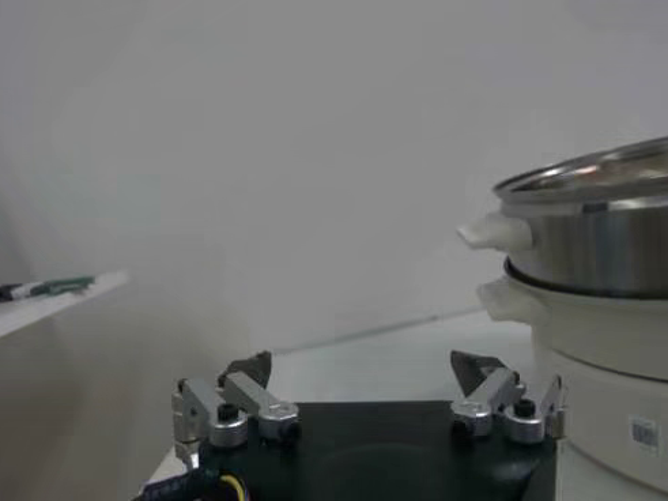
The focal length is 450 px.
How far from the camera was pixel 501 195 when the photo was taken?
38.1 cm

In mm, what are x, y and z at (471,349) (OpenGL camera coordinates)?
(185, -132, -597)

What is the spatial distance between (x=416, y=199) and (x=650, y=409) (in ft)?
1.534

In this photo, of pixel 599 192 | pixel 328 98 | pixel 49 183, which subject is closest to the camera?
pixel 599 192

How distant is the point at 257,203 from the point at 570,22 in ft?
1.758

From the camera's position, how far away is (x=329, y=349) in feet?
2.370

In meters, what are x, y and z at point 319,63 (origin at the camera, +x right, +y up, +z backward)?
(-0.023, 0.286, -0.686)

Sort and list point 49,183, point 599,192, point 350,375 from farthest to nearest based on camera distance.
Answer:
point 49,183
point 350,375
point 599,192

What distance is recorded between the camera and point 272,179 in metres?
0.725

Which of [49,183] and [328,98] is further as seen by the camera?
[49,183]

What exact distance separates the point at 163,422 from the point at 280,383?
1.068 ft

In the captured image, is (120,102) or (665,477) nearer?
(665,477)

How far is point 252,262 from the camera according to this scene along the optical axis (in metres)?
0.752

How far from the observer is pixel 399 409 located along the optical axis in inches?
6.79

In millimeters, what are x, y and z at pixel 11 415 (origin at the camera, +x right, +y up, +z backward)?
(-614, -315, -847)

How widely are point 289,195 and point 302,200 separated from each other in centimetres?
2.4

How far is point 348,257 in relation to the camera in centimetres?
73.5

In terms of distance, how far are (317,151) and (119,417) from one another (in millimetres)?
608

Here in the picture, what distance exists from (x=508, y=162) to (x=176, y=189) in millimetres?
533

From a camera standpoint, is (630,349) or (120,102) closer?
(630,349)

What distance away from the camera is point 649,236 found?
0.256 m

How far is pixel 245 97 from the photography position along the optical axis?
2.318 feet

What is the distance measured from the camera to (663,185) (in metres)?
0.246
